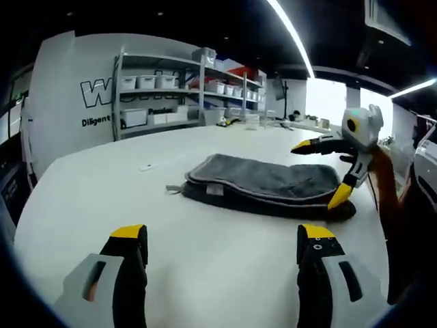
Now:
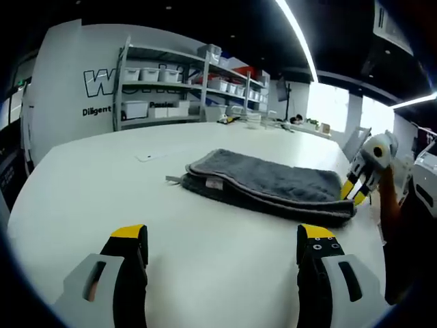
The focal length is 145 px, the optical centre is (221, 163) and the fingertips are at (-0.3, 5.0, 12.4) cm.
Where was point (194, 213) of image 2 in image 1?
[195, 220]
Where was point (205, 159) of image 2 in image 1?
[204, 166]
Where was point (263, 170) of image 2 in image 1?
[261, 172]
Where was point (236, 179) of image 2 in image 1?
[236, 183]
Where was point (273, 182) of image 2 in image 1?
[272, 183]
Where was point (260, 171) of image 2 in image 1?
[259, 172]
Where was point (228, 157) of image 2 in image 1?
[226, 161]
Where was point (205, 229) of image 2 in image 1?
[206, 235]
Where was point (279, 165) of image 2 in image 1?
[277, 165]
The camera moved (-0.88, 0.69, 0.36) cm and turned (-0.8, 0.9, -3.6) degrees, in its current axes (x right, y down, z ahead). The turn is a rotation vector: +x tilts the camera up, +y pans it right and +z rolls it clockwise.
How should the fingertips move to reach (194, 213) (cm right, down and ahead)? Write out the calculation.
In image 1: (195, 220)
Lens distortion: small
With the camera's turn undone = (195, 220) rotated by (0.8, -0.9, 3.6) degrees = (189, 216)
Disparity in x = 189 - 194 = -5 px, too small to triangulate
Depth ≈ 19.9 cm
Right of the camera ≈ -3.8 cm
Down from the camera ≈ 7.3 cm
Offset = (right, down, depth) - fingertips = (-3.8, 7.3, 19.9) - (-0.3, 5.0, 12.4) = (-3.5, 2.3, 7.5) cm
Would the fingertips close on that exact spot? no
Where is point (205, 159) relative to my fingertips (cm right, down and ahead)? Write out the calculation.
In image 1: (204, 166)
Lens distortion: small
With the camera's turn undone = (204, 166) rotated by (0.8, -0.9, 3.6) degrees = (202, 163)
Disparity in y = 163 - 159 = 4 px, too small to triangulate
Depth ≈ 32.3 cm
Right of the camera ≈ -3.4 cm
Down from the camera ≈ -0.9 cm
Offset = (right, down, depth) - fingertips = (-3.4, -0.9, 32.3) - (-0.3, 5.0, 12.4) = (-3.1, -5.9, 19.9) cm
Would the fingertips close on that exact spot? no
